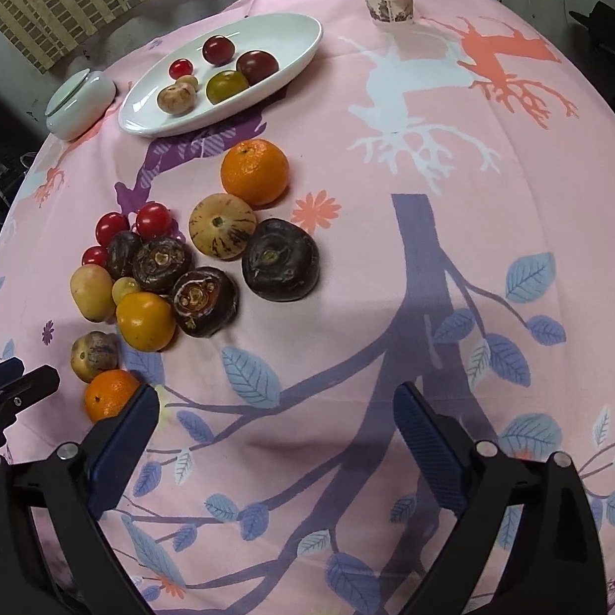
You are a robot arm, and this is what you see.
### what depth is the dark round fruit @ (280, 263) at
Report lengths in inches. Number only.
6.5

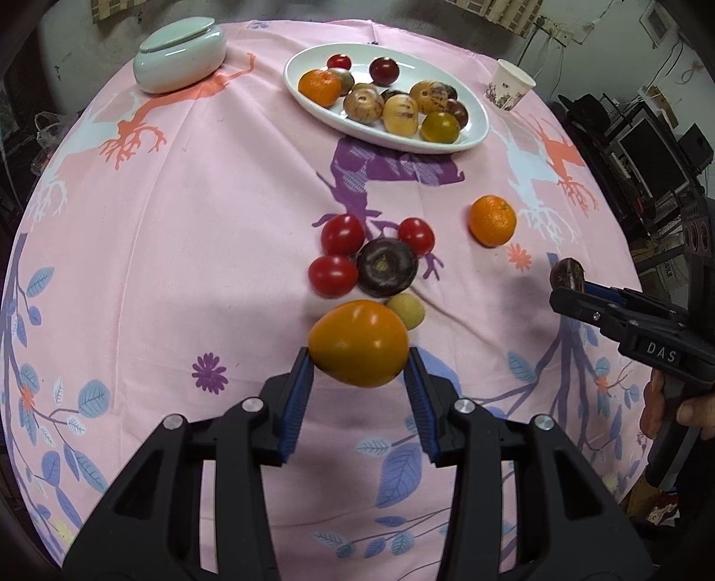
### what depth is the white plate @ (413, 69) at
Report lengths in inches. Number only.
12.4

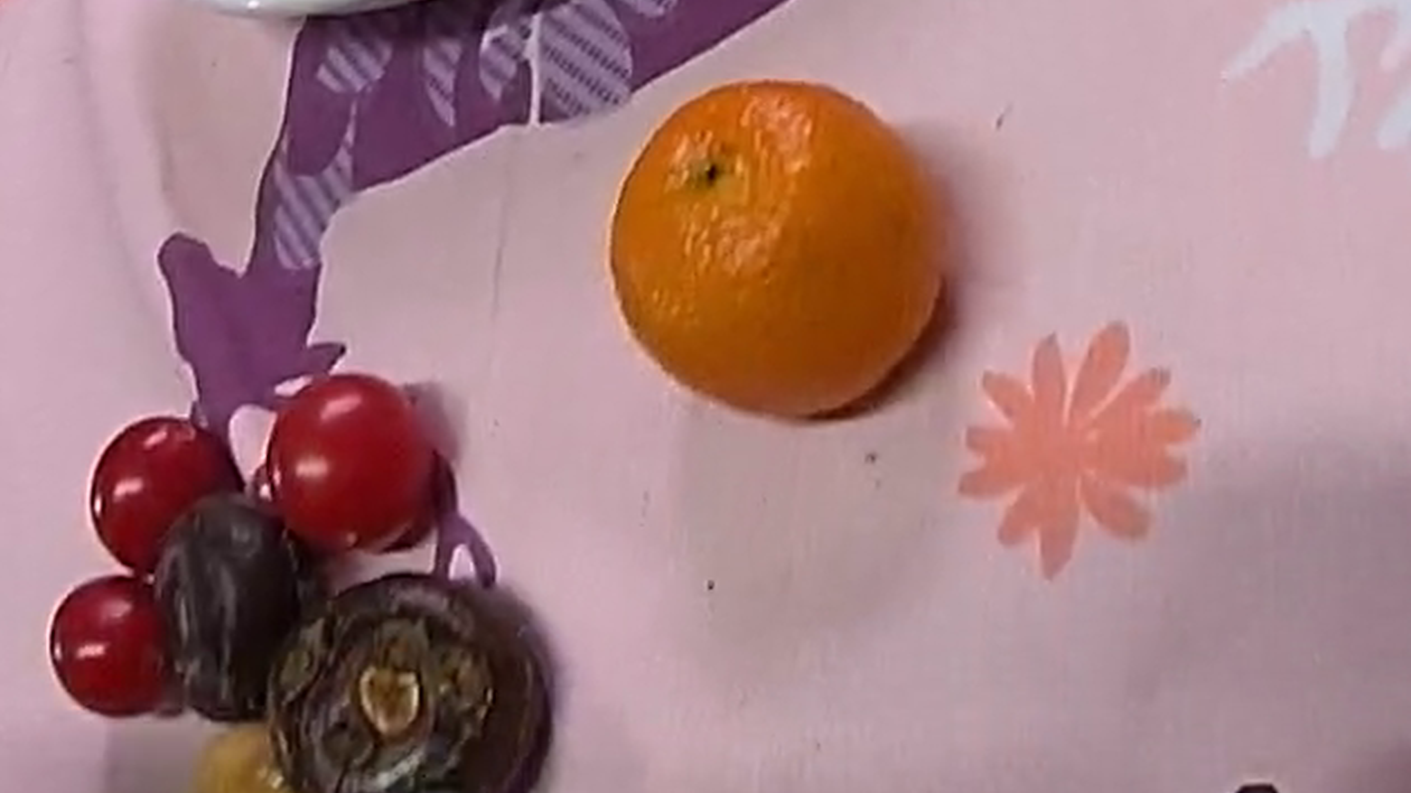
### what depth is the orange @ (780, 240) at
Report lengths in inches. Number only.
6.9

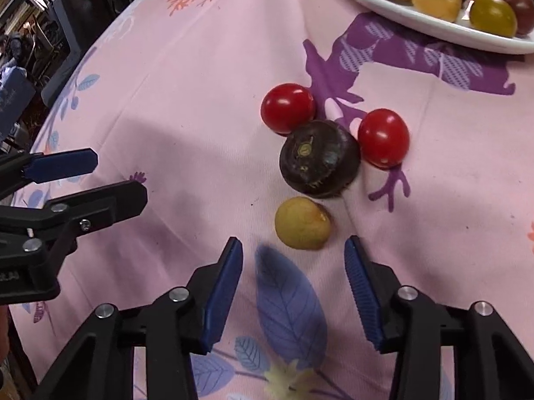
### what depth is the white oval plate @ (465, 32) at
Report lengths in inches. Number only.
4.9

